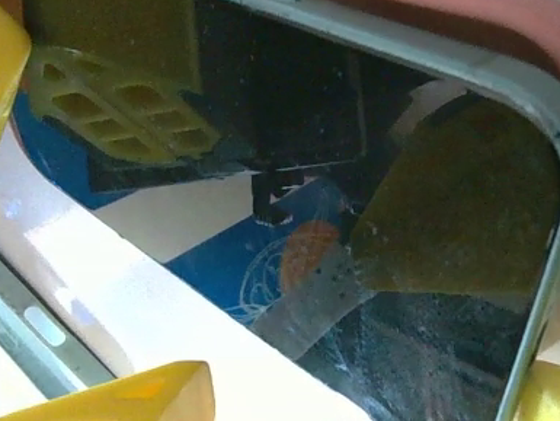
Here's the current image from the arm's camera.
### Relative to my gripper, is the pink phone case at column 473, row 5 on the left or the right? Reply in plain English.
With respect to the fingers, the pink phone case at column 473, row 5 is located on the right.

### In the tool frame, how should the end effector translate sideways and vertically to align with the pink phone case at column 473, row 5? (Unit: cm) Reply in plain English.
The alignment correction needed for the pink phone case at column 473, row 5 in the end effector's frame is 1.4 cm right and 6.0 cm up.

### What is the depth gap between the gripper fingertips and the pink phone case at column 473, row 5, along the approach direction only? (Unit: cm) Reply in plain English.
The forward offset of the pink phone case at column 473, row 5 from the gripper's fingertips along the tool axis is 0.5 cm.

